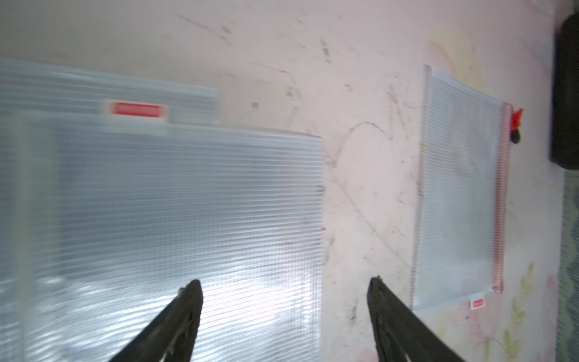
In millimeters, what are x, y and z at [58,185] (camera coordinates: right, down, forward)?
(-120, 2, 103)

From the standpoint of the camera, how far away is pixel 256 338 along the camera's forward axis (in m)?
0.151

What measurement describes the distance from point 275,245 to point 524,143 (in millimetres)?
439

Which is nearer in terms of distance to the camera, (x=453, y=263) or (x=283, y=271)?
(x=283, y=271)

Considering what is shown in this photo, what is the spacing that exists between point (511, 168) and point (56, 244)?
0.509 m

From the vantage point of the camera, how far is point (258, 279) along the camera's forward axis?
15.1 centimetres

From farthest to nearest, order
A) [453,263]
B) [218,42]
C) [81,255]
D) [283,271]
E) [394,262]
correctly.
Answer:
[453,263]
[394,262]
[283,271]
[218,42]
[81,255]

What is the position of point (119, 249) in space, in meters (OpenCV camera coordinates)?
(-0.097, 0.037, 0.115)

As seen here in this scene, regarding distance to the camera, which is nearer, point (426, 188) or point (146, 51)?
point (146, 51)

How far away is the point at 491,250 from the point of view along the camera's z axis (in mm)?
294

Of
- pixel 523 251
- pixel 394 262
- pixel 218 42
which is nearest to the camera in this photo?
pixel 218 42

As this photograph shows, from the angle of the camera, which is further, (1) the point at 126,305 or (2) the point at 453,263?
(2) the point at 453,263

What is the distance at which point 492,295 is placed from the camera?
0.977 feet

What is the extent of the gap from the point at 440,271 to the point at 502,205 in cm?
16.3

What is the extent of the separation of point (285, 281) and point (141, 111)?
0.146 meters

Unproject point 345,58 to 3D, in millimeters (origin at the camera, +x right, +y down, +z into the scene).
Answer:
(50, -102, 179)

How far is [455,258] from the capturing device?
255 millimetres

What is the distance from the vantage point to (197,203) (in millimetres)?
131

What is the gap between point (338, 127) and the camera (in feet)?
0.582

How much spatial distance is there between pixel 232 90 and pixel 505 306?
46.9 centimetres

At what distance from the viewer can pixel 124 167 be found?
4.50 inches

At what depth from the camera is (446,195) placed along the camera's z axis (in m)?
0.246

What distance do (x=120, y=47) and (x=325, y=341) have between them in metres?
0.247
